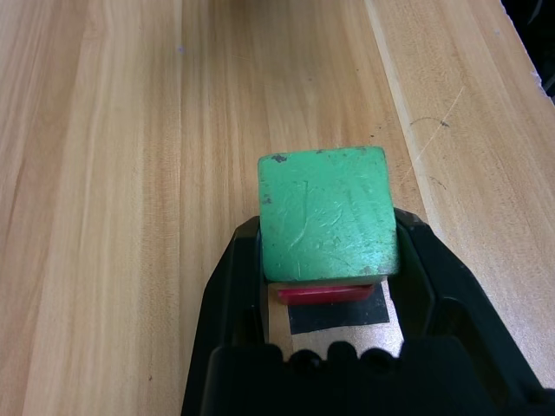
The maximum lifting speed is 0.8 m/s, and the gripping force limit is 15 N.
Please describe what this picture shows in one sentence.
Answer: A black gripper holds a worn green block above a red object on a wooden surface.
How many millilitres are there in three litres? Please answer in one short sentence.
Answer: There are 3,000 millilitres in three litres.
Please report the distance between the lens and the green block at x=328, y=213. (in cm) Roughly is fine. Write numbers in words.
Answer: ten centimetres
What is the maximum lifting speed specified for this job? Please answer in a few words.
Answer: 0.8 m/s
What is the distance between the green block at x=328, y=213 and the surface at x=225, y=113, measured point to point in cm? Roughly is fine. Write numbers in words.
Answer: fourteen centimetres
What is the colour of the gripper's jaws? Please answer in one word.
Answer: Black
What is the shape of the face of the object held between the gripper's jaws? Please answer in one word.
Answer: Square
